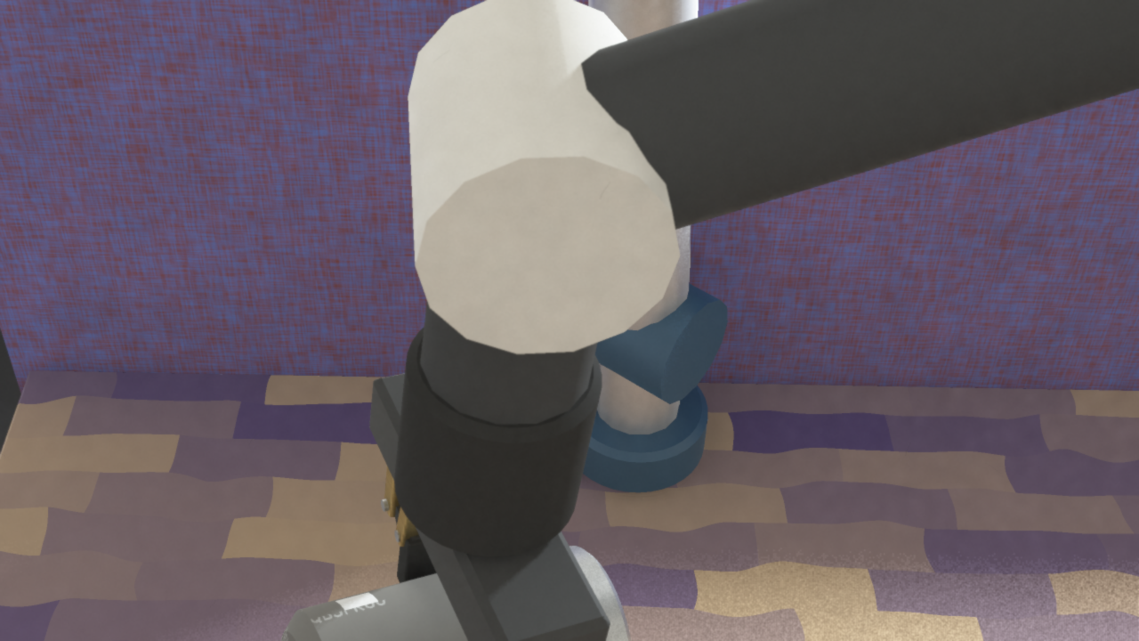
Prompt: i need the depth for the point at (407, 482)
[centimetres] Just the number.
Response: 46.2

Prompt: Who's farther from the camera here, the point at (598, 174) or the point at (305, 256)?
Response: point at (305, 256)

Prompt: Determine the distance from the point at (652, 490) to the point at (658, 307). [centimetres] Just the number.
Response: 13.6

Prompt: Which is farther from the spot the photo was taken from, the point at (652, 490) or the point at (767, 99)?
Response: point at (652, 490)

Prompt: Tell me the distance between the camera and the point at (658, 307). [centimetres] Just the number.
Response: 82.7

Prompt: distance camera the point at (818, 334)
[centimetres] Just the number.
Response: 95.5

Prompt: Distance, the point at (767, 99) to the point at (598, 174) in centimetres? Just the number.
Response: 4.6

